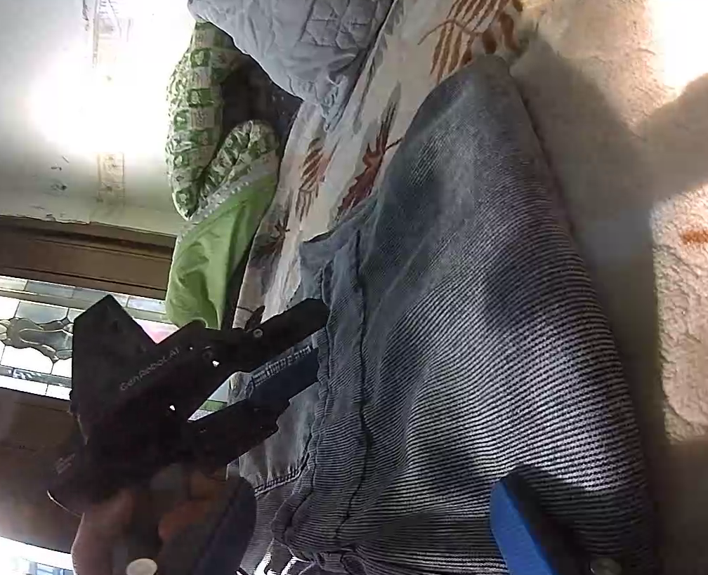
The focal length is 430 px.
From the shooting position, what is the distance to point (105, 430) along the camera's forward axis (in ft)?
0.548

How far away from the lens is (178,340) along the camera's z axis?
182mm

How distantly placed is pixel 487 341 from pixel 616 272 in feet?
0.136

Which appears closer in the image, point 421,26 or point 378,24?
point 421,26

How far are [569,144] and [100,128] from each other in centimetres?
129.8

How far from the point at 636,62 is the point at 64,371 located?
1.327 meters

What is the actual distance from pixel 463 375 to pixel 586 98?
101 mm

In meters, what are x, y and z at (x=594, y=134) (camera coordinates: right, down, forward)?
(0.072, -0.050, 0.112)

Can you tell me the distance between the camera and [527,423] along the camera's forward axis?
0.319ft

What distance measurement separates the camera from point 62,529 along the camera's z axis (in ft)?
2.589

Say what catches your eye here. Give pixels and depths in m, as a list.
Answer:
- pants [467, 308]: 0.128 m

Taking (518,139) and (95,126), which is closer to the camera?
(518,139)

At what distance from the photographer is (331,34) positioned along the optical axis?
442 mm

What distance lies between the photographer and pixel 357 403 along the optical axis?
7.69 inches

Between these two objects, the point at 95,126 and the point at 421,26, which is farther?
the point at 95,126

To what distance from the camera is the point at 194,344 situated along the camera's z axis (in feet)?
0.600

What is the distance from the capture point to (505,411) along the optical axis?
0.345 ft

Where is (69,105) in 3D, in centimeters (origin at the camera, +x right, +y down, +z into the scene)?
(-79.1, -55.6, 95.1)
